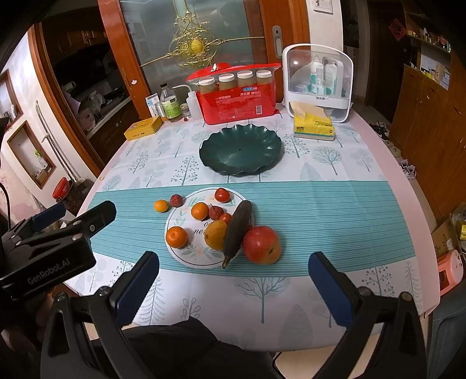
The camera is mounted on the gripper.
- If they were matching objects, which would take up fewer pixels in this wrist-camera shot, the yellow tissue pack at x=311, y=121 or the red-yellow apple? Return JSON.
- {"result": "the yellow tissue pack"}
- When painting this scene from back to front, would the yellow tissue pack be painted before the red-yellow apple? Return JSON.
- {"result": "yes"}
